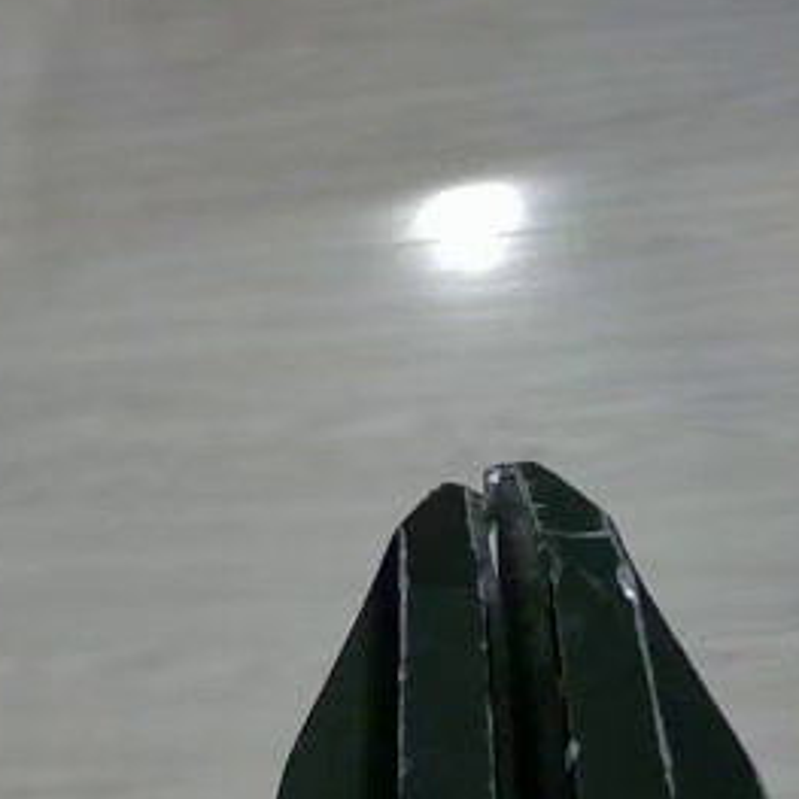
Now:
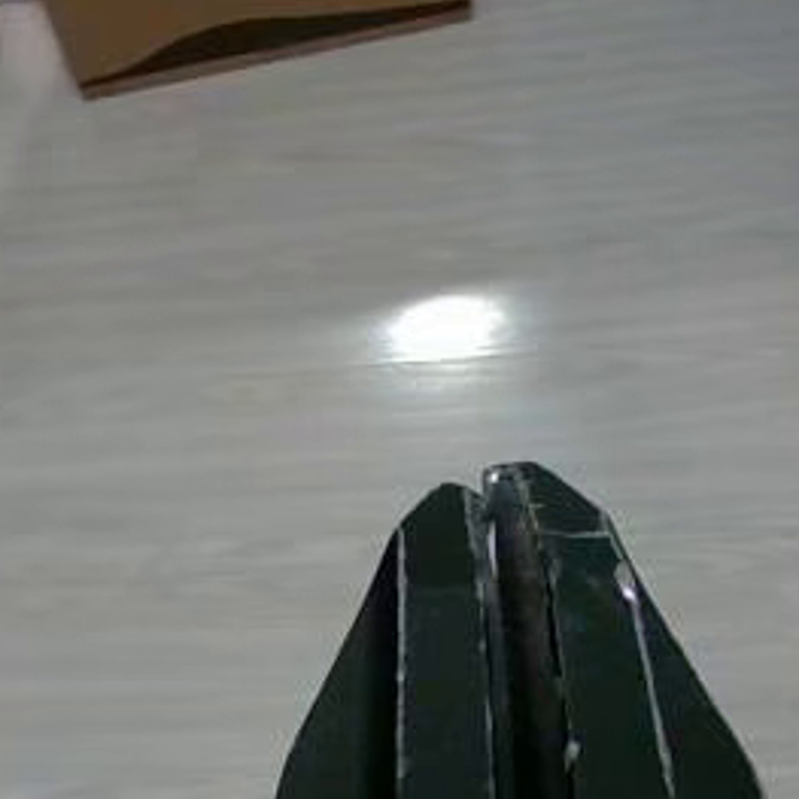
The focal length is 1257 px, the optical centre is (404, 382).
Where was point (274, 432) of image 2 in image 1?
[322, 311]
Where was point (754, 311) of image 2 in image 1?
out of view
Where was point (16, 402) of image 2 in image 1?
[62, 286]
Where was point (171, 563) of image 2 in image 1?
[223, 440]
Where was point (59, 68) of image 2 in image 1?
out of view
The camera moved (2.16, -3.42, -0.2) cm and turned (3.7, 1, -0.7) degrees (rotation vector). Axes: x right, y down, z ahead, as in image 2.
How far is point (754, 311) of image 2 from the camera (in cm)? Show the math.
In image 1: out of view, so can't triangulate
Estimated depth ≈ 102.3 cm
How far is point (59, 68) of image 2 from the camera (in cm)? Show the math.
In image 1: out of view, so can't triangulate
Estimated depth ≈ 130.7 cm
